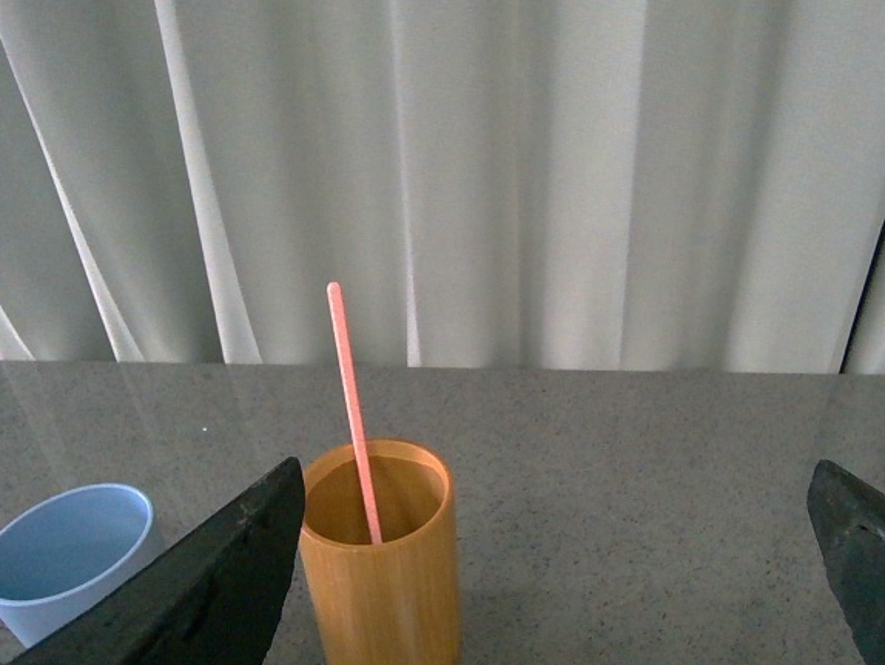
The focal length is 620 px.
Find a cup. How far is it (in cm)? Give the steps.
Position in the image: (386, 599)
Edges: (305, 574), (456, 567)
Apparent size = sqrt((456 - 305)^2 + (574 - 567)^2) = 151 px
True size: about 7.5 cm
Depth = focal length * true size / apparent size = 620 * 7.5 / 151 = 30.8 cm
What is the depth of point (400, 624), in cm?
30.3
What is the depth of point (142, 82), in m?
0.555
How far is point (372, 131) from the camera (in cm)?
56.5
